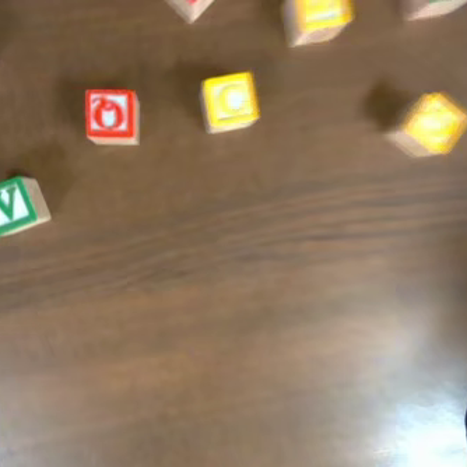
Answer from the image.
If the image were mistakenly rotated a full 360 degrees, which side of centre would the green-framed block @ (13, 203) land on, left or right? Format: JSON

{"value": "left"}

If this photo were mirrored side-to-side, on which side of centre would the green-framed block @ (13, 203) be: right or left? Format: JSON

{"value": "right"}

